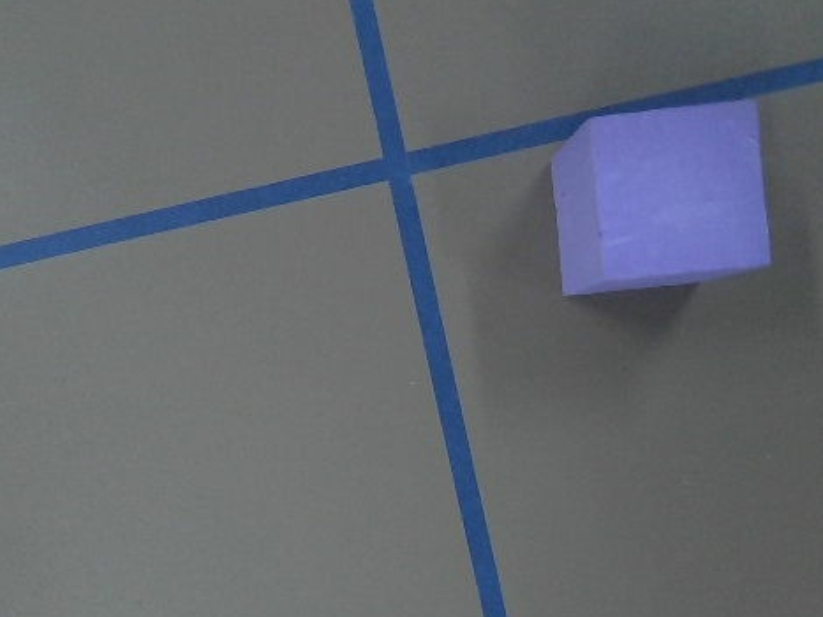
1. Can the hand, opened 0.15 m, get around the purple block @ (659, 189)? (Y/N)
Y
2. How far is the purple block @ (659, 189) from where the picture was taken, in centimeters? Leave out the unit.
29.4
